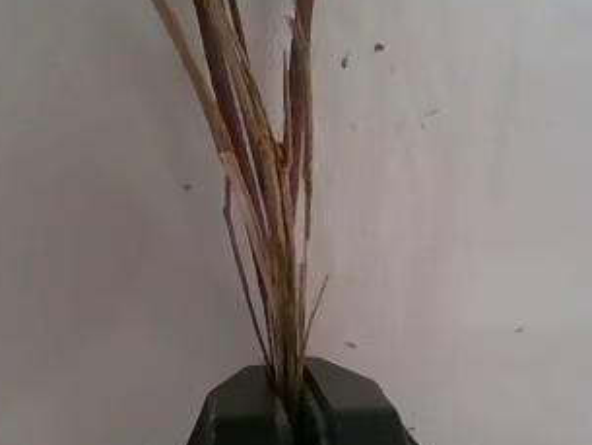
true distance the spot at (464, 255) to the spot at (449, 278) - 0.4 cm.
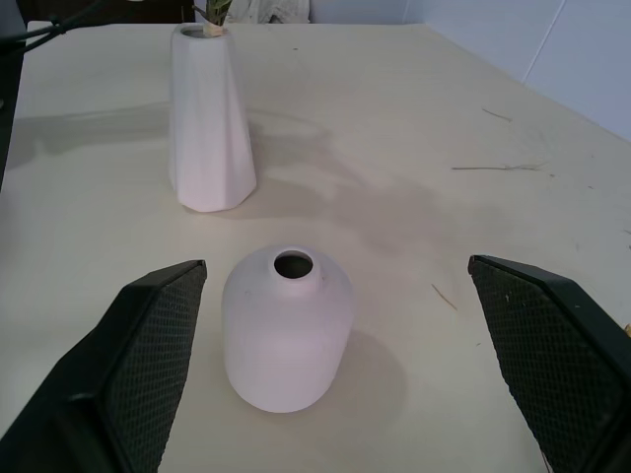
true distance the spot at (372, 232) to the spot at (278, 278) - 18.4 cm.
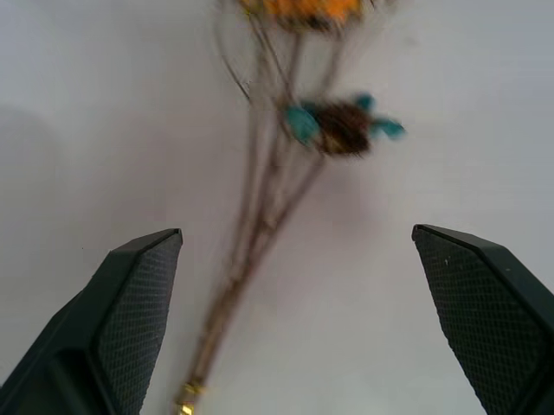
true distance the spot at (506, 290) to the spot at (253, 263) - 8.4 cm.
